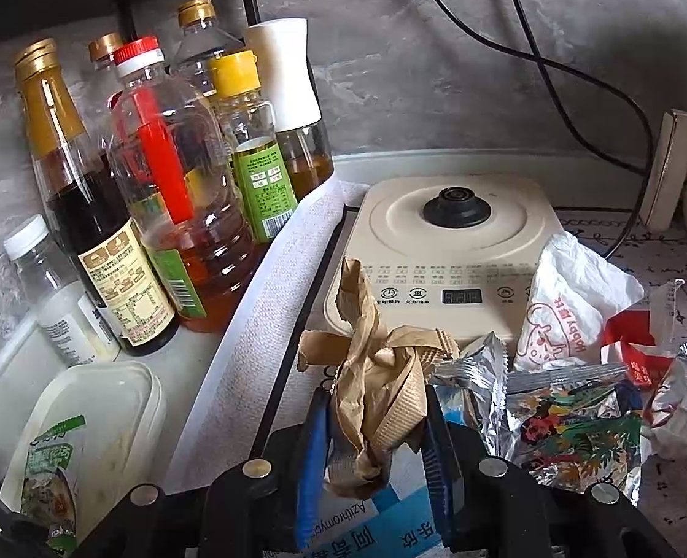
pixel (534, 62) distance from lens (centimeters) = 28.4
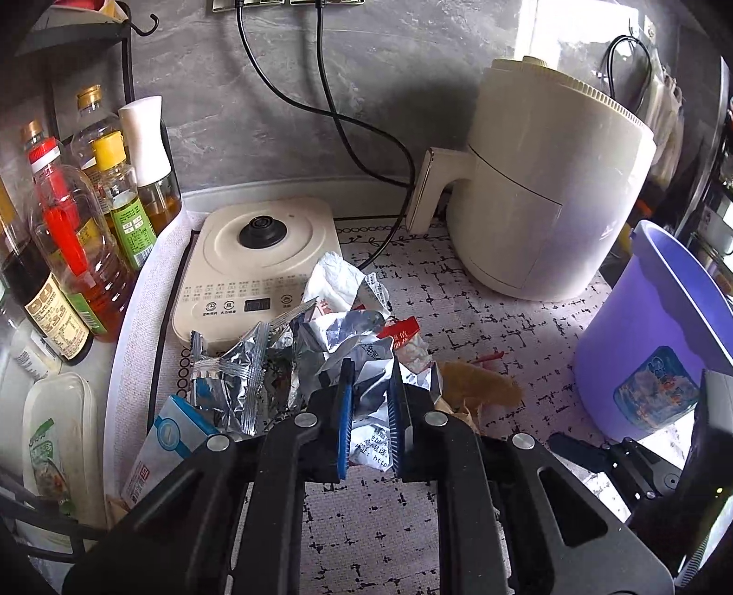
pixel (310, 177) distance from lens (centimeters) = 36.7
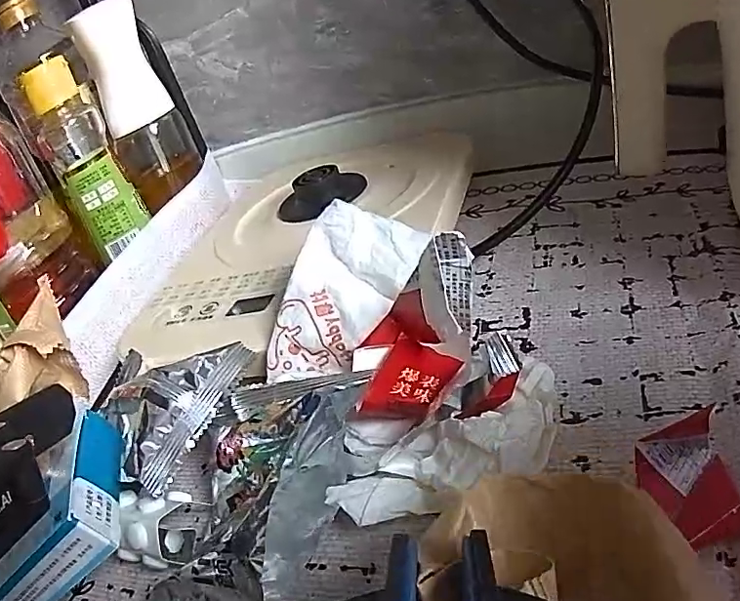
pixel (490, 221) distance from lens (centimeters) = 33.6
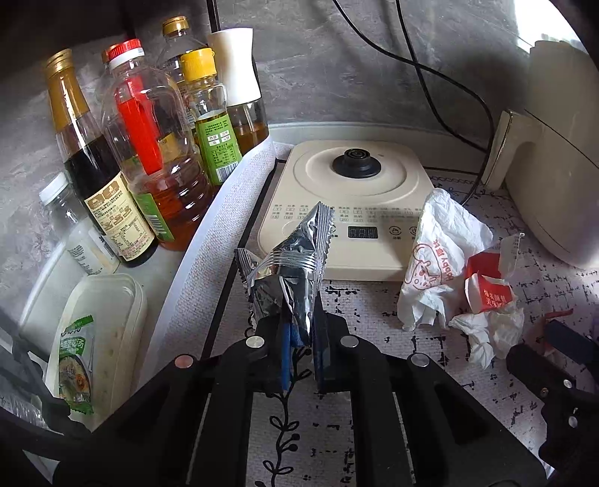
pixel (375, 365) distance from lens (centimeters) = 6.5
